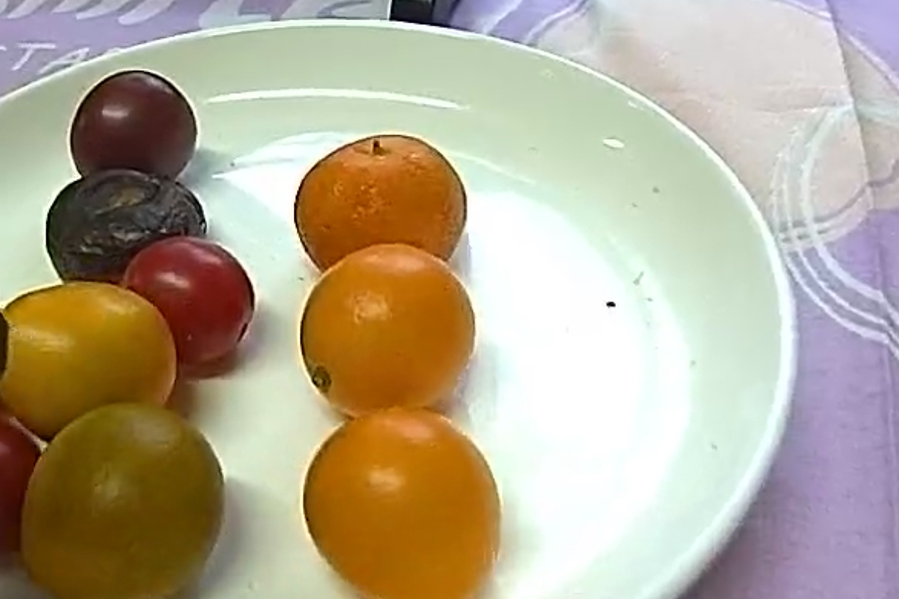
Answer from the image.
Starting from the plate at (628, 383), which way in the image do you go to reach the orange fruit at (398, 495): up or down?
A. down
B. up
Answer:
A
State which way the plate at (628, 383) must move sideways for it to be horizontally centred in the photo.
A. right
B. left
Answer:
B
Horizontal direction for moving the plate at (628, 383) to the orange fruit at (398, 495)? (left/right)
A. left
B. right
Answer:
A
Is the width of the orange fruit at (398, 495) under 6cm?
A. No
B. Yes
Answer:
B
